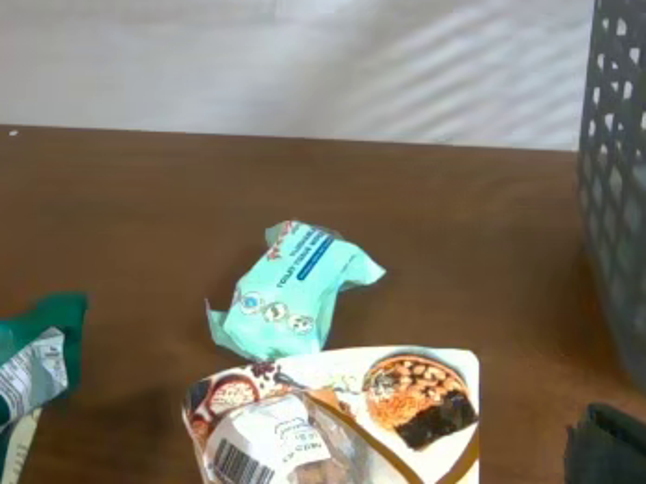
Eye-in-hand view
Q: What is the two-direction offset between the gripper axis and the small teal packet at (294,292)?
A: right 0.9 centimeters, down 10.8 centimeters
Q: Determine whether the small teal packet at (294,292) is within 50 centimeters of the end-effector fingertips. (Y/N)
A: Y
